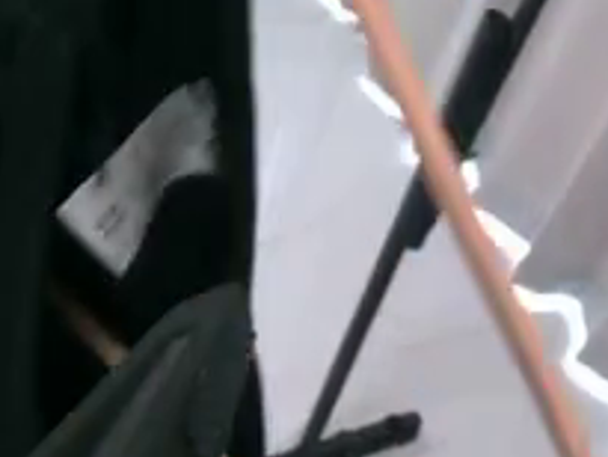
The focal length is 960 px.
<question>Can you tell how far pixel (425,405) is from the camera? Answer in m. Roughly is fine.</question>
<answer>1.5 m</answer>
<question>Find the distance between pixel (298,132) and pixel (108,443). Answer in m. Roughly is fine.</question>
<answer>1.7 m</answer>
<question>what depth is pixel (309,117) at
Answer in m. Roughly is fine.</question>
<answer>1.9 m</answer>
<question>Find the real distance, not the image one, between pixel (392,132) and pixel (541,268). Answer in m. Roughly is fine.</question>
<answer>0.4 m</answer>
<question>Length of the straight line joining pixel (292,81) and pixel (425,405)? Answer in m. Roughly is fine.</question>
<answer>0.8 m</answer>
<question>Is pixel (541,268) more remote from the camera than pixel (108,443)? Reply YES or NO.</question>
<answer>YES</answer>
